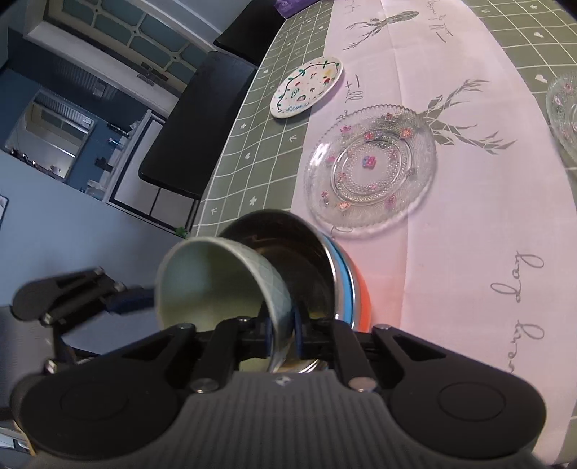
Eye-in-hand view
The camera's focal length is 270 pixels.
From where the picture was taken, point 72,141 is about 89.3 inches away.
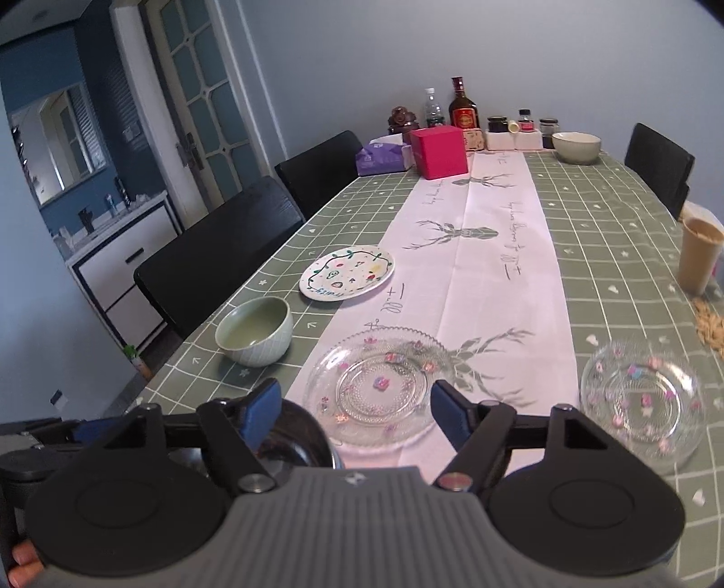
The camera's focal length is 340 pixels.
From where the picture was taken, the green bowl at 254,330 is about 16.9 inches away.
